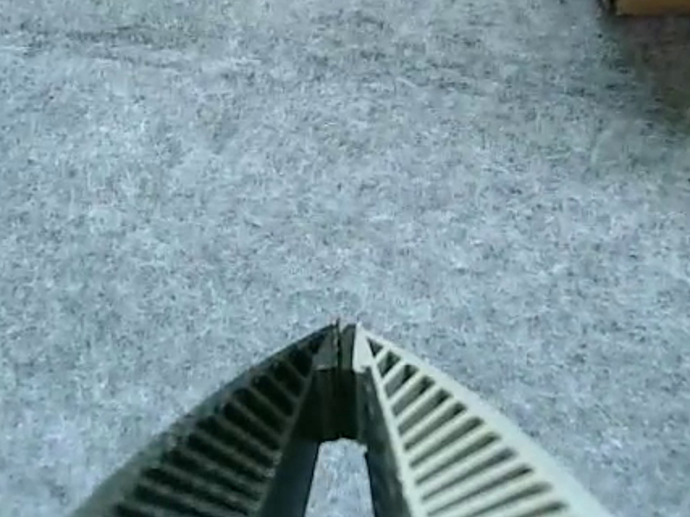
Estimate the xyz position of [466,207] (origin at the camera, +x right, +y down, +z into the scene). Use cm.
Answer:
(2.8, -1.2, 16.7)

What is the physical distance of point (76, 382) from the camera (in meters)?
0.162

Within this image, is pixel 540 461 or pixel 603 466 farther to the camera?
pixel 603 466

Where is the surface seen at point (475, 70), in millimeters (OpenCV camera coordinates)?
(32, -47, 179)

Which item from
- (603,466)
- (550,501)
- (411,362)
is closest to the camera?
(550,501)

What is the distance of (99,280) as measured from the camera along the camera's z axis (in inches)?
6.67

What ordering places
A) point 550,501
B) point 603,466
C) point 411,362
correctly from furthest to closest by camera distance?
point 603,466 > point 411,362 > point 550,501

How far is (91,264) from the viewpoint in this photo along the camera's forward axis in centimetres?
17.1

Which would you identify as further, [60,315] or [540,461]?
[60,315]

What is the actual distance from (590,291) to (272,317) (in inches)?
2.74

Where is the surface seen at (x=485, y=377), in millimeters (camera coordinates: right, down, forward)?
(30, 25, 154)

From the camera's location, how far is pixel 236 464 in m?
0.095

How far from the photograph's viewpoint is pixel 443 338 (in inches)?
6.21

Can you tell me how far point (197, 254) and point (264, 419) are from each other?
0.070m

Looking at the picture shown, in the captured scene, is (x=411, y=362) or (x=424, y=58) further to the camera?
(x=424, y=58)

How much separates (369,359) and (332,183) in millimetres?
65

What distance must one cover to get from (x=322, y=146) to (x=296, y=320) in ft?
0.142

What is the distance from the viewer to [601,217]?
16.4 cm

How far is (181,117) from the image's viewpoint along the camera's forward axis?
0.182m

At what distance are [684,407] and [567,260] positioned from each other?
0.038m

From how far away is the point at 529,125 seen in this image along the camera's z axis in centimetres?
17.2

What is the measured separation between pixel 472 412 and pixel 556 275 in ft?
0.221

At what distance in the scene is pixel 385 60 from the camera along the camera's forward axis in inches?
7.16
